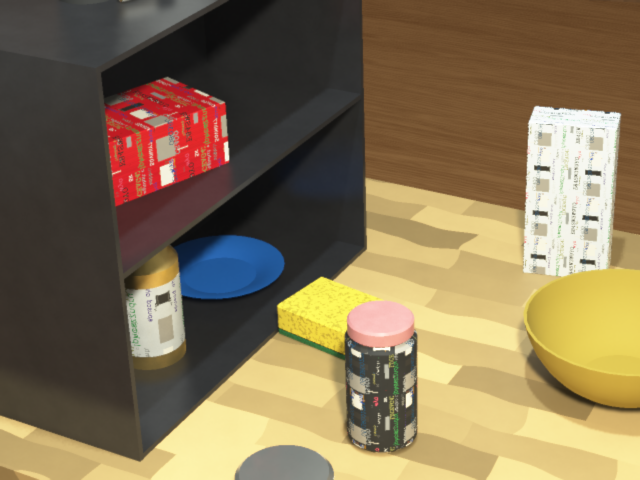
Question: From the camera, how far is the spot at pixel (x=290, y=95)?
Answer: Its depth is about 1.55 m.

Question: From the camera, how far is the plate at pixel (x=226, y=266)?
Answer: Its depth is about 1.60 m.

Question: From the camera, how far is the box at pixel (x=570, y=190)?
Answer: Its depth is about 1.52 m.

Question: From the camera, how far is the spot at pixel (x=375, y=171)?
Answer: Its depth is about 3.32 m.

